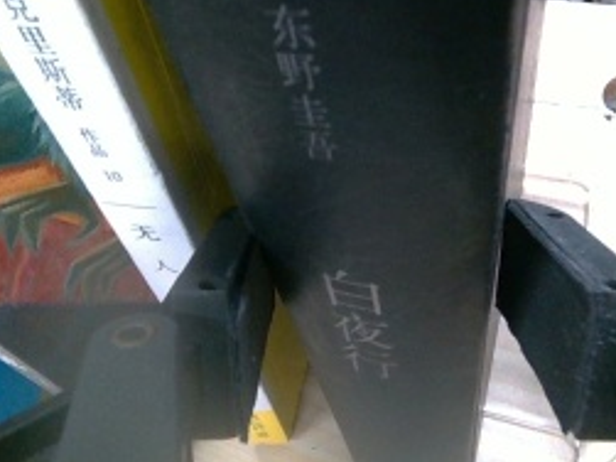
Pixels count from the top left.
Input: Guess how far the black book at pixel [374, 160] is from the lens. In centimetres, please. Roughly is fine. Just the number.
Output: 6
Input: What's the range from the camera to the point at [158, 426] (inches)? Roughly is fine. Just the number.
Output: 2
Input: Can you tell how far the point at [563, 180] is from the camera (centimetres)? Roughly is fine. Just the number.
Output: 25
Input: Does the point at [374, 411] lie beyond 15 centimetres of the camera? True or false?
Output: false
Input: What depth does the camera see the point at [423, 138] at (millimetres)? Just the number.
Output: 56
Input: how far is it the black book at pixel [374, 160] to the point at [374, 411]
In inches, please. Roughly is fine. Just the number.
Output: 3
